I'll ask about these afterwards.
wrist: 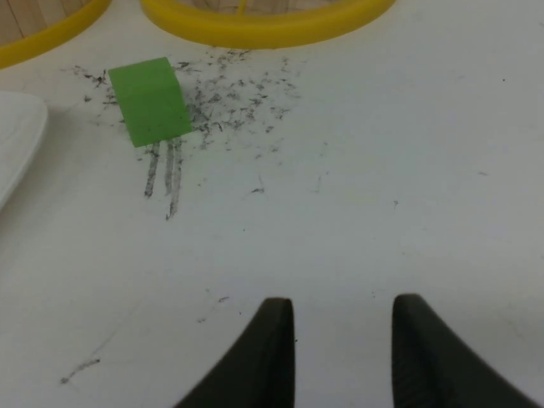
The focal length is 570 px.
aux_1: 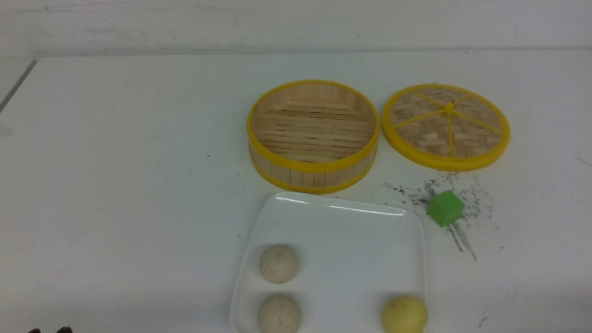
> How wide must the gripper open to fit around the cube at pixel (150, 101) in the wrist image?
To fit around the cube at pixel (150, 101) in the wrist image, the fingers should spread 3.6 centimeters.
